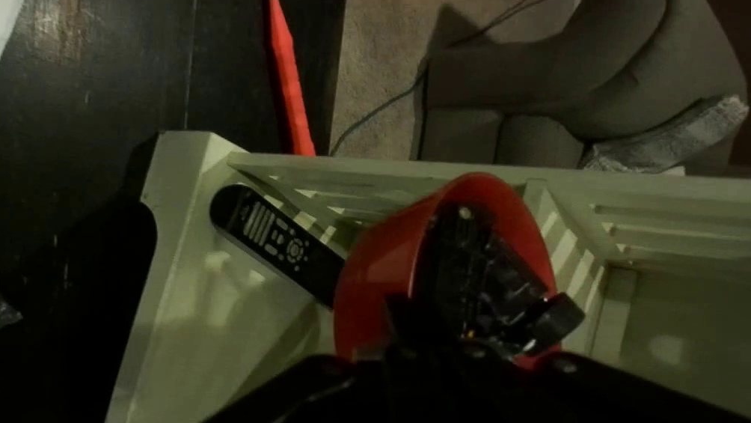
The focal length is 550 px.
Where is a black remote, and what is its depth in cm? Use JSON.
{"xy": [250, 221], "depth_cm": 54.1}
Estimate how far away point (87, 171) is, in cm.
53.5
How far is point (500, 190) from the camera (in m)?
0.227
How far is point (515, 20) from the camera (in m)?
2.027
